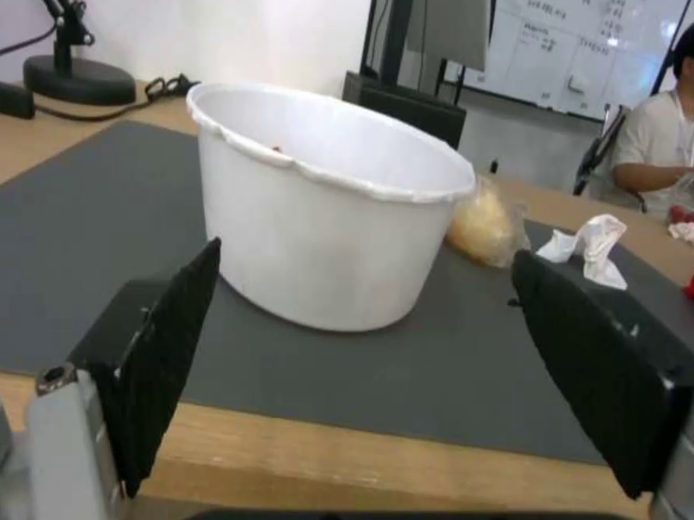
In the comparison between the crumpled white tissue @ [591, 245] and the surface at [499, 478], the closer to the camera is the surface at [499, 478].
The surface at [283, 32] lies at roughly 0.73 m from the camera.
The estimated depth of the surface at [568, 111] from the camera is 2.90 m.
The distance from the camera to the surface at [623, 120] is 2.09 m.
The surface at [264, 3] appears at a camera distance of 0.72 m.
